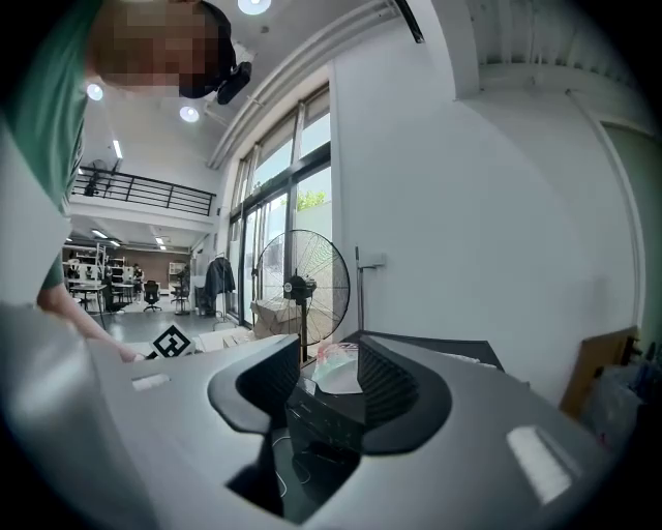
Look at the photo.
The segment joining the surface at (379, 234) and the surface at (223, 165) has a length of 605 cm.
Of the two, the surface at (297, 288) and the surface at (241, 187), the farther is the surface at (241, 187).
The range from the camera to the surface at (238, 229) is 343 cm.
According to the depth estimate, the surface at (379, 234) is 101 cm from the camera.
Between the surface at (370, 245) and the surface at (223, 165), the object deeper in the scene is the surface at (223, 165).
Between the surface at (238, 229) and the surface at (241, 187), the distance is 128 cm.
